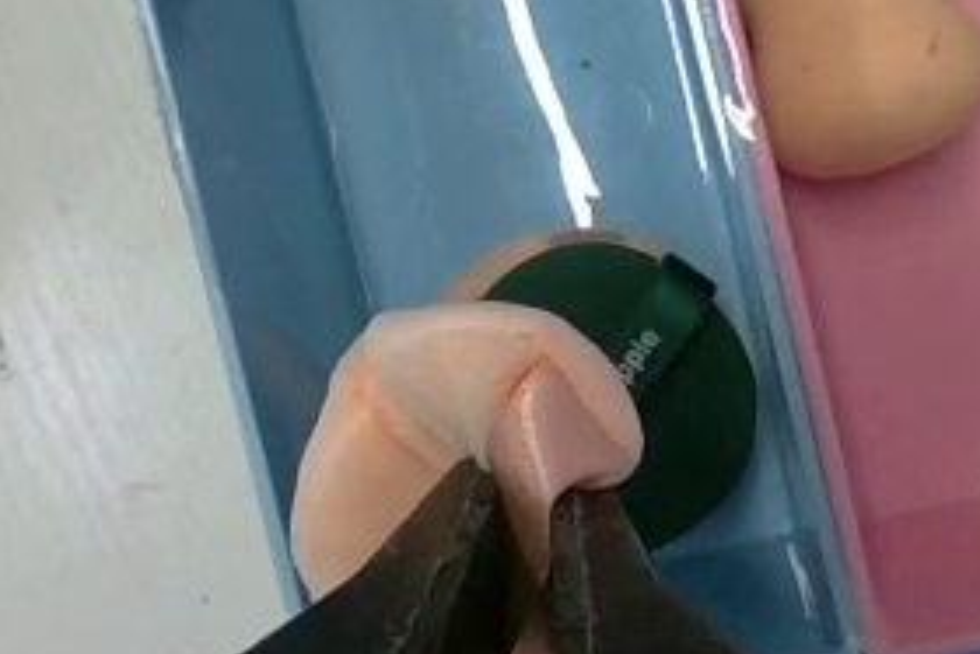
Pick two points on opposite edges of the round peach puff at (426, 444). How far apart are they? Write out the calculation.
Physical span ≈ 3.5 cm
Opposite edges: (302, 456), (640, 424)
Span in the image = √((640 − 302)² + (456 − 424)²) = 340 px
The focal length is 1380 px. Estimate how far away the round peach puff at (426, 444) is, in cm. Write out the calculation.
Depth = focal length × physical span ÷ span in the image = 1380 × 3.5 ÷ 340 = 14.2 cm
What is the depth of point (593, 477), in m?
0.14
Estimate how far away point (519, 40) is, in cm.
24.5
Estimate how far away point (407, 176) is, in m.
0.25
